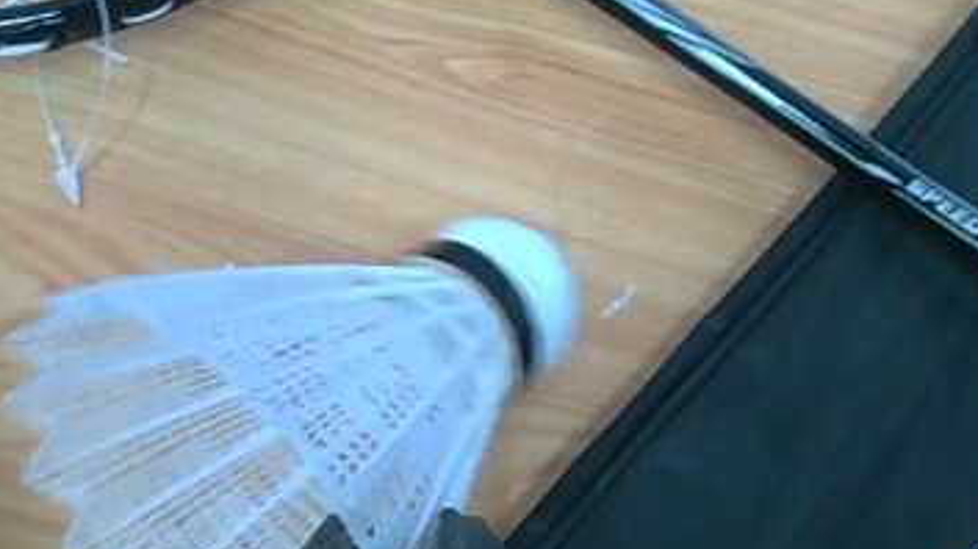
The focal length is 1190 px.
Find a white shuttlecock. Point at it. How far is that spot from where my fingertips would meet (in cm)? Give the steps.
Where the fingertips would meet: at (355, 545), depth ≈ 14.9 cm
White shuttlecock: at (256, 400), depth ≈ 18.1 cm
Forward = object depth - fingertip depth = 18.1 - 14.9 = 3.2 cm
Right of the fingertips ≈ -1.6 cm
Down from the fingertips ≈ -1.8 cm
Distance = √(forward² + right² + down²) = √(3.2² + (-1.6)² + (-1.8)²) = 4.0 cm
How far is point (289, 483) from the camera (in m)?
0.175
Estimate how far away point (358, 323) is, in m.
0.185
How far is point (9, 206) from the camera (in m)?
0.195
